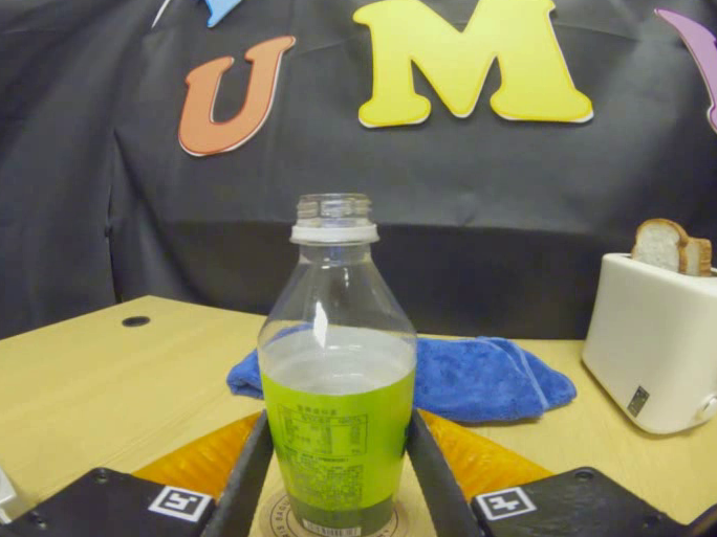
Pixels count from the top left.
Please tell me whether pixel [374, 356] or pixel [254, 334] is farther from the camera.
It would be pixel [254, 334].

Which of these is closer to the viewer: pixel [289, 251] or pixel [523, 132]?
Pixel [523, 132] is closest.

What depth does the camera see pixel [218, 337] at?
0.48m.

